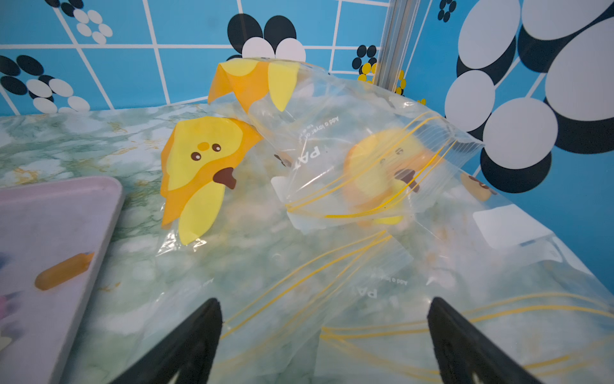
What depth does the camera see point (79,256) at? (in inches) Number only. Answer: 6.5
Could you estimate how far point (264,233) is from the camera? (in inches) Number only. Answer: 8.0
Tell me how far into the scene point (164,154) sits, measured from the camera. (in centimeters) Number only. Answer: 19.3
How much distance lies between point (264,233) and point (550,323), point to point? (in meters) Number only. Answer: 0.245
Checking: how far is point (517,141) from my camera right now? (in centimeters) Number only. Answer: 26.5
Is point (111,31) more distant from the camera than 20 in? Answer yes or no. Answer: no
